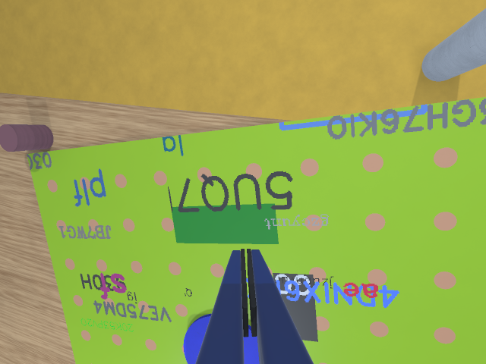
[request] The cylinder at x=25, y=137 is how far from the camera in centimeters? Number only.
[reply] 26.1
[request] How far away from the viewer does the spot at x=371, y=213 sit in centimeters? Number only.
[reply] 20.8
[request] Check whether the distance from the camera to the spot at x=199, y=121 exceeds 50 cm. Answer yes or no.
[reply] No.
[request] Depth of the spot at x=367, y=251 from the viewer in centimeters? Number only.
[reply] 21.4
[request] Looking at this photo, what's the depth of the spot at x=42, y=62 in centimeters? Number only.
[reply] 111.0
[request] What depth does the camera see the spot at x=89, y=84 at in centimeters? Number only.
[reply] 106.4
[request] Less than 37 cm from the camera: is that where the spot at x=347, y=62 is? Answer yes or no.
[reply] No.
